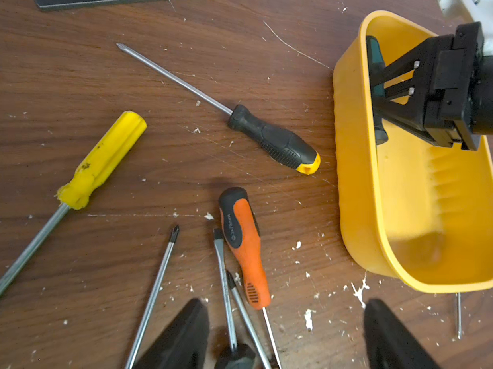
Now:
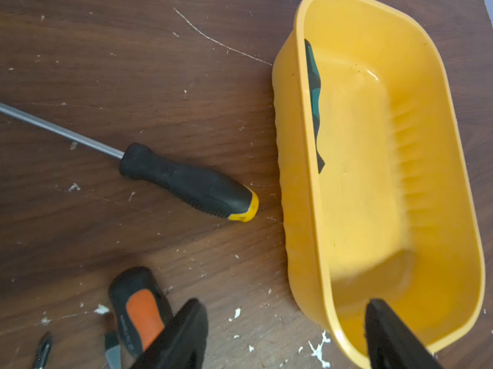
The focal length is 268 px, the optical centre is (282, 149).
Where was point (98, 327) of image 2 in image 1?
[205, 228]
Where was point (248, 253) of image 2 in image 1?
[308, 202]
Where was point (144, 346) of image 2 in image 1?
[243, 237]
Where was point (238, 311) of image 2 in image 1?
[299, 243]
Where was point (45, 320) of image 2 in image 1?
[175, 214]
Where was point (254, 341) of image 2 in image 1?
[310, 269]
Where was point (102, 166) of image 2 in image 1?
[214, 120]
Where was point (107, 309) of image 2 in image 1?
[212, 217]
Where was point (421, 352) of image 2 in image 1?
on the gripper
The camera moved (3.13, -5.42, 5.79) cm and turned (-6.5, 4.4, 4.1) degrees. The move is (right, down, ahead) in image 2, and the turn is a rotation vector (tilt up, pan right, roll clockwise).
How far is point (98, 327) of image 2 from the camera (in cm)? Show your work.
Match in image 1: (205, 228)
Lens distortion: small, but non-square pixels can throw off triangulation
Depth ~ 14.8 cm
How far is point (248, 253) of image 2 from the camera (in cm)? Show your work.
Match in image 1: (308, 202)
Lens distortion: small, but non-square pixels can throw off triangulation
Depth ~ 19.5 cm
